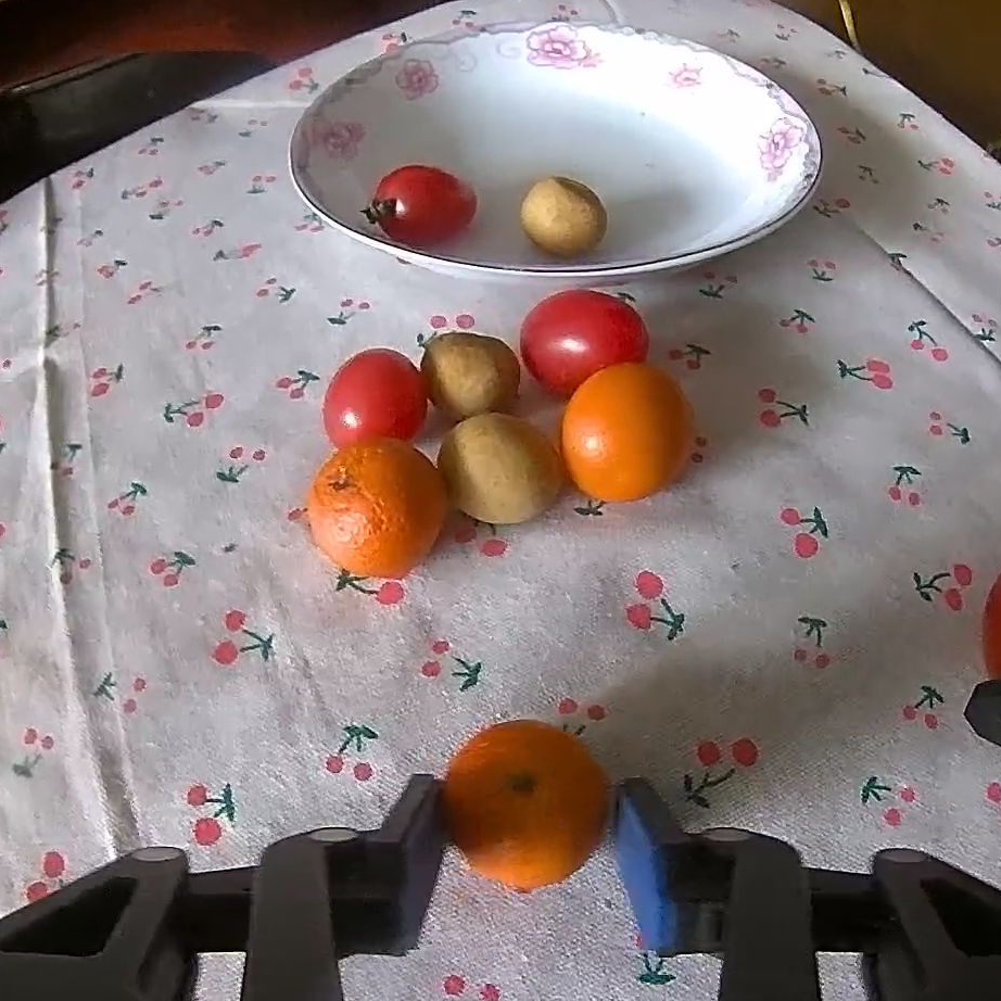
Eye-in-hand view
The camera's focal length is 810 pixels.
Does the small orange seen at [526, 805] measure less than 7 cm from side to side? Yes
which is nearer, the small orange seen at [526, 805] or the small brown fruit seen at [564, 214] The small orange
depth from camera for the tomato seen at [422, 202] 22.0 cm
